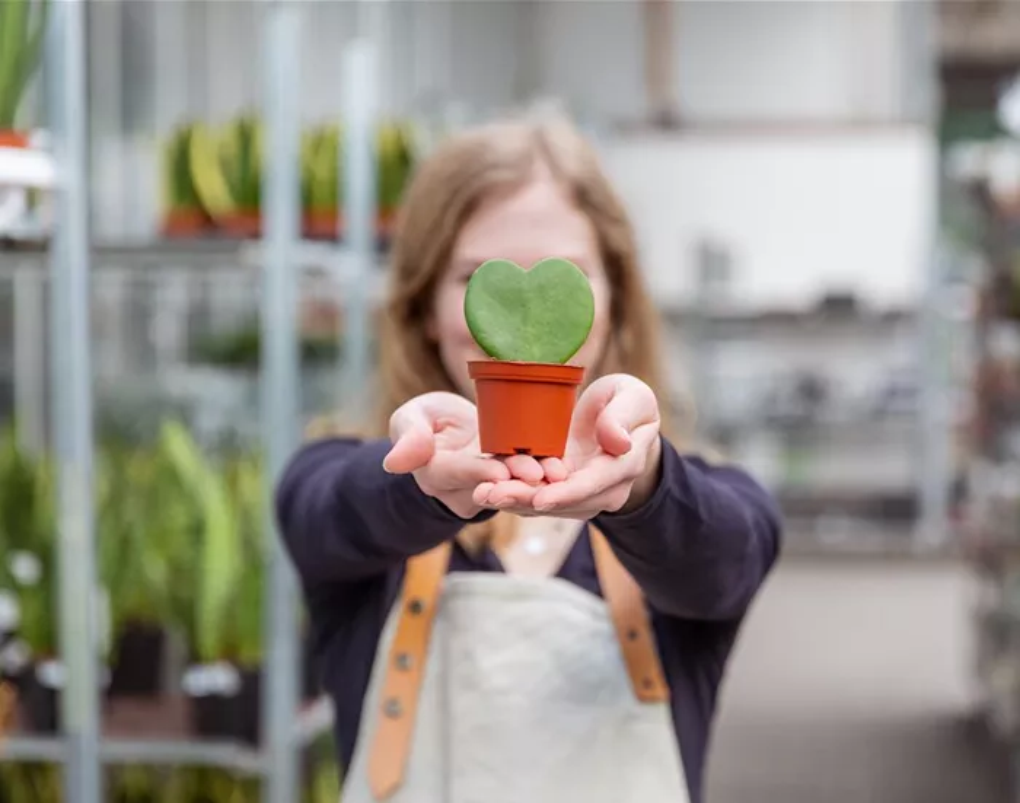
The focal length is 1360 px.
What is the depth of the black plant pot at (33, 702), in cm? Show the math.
Edge pixels: (33, 665), (48, 733)
Physical size ≈ 12.2 cm
Size in pixels = sqrt((48 - 33)^2 + (733 - 665)^2) = 70 px
Distance from the camera = focal length * physical size / size in pixels = 1360 * 12.2 / 70 = 237.0 cm
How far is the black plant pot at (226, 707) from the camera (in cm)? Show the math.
Edge pixels: (222, 661), (222, 737)
Physical size ≈ 13.5 cm
Size in pixels = 737 - 661 = 76 px
Distance from the camera = focal length * physical size / size in pixels = 1360 * 13.5 / 76 = 241.6 cm
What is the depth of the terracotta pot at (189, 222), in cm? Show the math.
Edge pixels: (162, 223), (210, 222)
Physical size ≈ 10.3 cm
Size in pixels = sqrt((210 - 162)^2 + (223 - 222)^2) = 48 px
Distance from the camera = focal length * physical size / size in pixels = 1360 * 10.3 / 48 = 291.8 cm
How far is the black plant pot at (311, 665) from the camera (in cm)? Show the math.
Edge pixels: (310, 632), (312, 699)
Physical size ≈ 13.0 cm
Size in pixels = sqrt((312 - 310)^2 + (699 - 632)^2) = 67 px
Distance from the camera = focal length * physical size / size in pixels = 1360 * 13.0 / 67 = 263.9 cm
